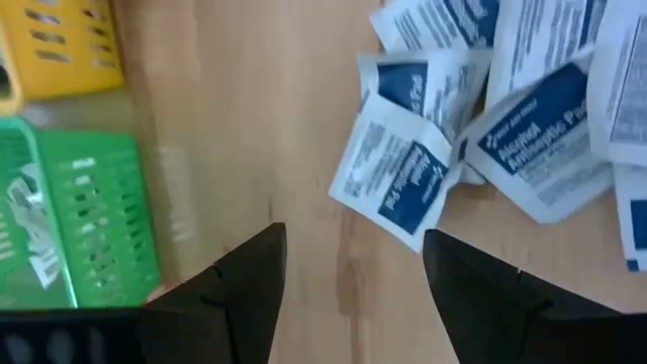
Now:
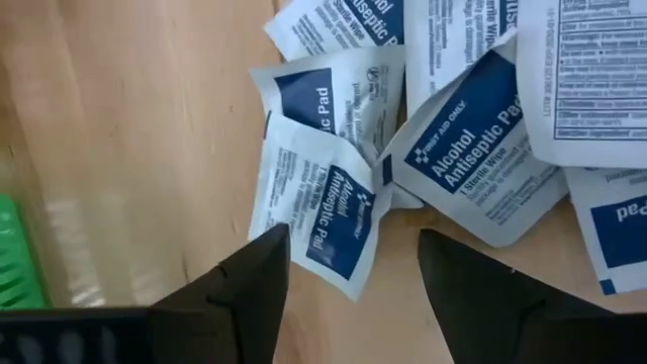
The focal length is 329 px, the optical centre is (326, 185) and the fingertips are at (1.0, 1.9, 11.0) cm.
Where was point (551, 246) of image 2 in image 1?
[589, 227]
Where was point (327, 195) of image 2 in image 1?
[404, 165]
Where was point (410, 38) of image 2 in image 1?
[499, 43]
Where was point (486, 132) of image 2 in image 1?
[551, 128]
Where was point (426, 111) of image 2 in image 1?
[502, 106]
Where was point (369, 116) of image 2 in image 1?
[454, 105]
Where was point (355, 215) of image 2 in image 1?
[426, 184]
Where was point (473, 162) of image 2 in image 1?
[535, 151]
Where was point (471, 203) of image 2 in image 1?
[527, 185]
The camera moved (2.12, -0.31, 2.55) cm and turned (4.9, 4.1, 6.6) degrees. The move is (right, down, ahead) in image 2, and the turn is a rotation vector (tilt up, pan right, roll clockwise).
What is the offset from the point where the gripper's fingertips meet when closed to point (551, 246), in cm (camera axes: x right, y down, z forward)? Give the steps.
Match in image 1: (589, 227)
Lens distortion: small
Corrected for the turn = (589, 227) rotated by (-4.9, -4.1, -6.6) degrees = (559, 225)
Parallax in y = 225 - 246 = -21 px
Pixels from centre = 225 - 185 = 40 px
Depth = (focal length × move down - pixels from centre × move ahead) / parallax = (329 × (-0.31) - 40 × 2.55) / (-21) = (-101.99 - 102) / (-21) = -203.99 / (-21) = 9.7 cm
Right of the camera = (x - centre x) × depth / focal length = (551 - 326) × 9.7 / 329 = 6.6 cm
Down from the camera = (y - centre y) × depth / focal length = (246 - 185) × 9.7 / 329 = 1.8 cm
From the fingertips = (right, down, depth) - fingertips = (6.6, 1.8, 9.7) - (1.0, 1.9, 11.0) = (5.6, -0.1, -1.3) cm
Would closing now pinch that exact spot? no
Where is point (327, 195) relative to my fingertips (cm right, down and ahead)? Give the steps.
Match in image 1: (404, 165)
Lens distortion: small
Corrected for the turn = (404, 165) rotated by (-4.9, -4.1, -6.6) degrees = (378, 186)
Parallax in x = 378 - 327 = 51 px
Pixels from centre = 378 - 326 = 52 px
Depth = (focal length × move right - pixels from centre × move ahead) / parallax = (329 × 2.12 - 52 × 2.55) / 51 = (697.48 - 132.6) / 51 = 564.88 / 51 = 11.1 cm
Right of the camera = (x - centre x) × depth / focal length = (327 - 326) × 11.1 / 329 = 0.0 cm
Down from the camera = (y - centre y) × depth / focal length = (195 - 185) × 11.1 / 329 = 0.3 cm
From the fingertips = (right, down, depth) - fingertips = (0.0, 0.3, 11.1) - (1.0, 1.9, 11.0) = (-1.0, -1.6, 0.1) cm
Would closing now pinch that exact spot? maybe
